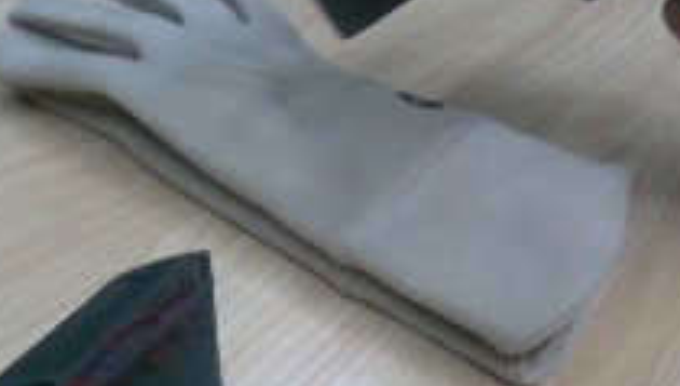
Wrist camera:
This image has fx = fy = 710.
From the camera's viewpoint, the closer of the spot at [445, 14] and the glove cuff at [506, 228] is the glove cuff at [506, 228].
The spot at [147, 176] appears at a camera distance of 0.252 meters.
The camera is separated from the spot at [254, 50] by 0.257 meters.
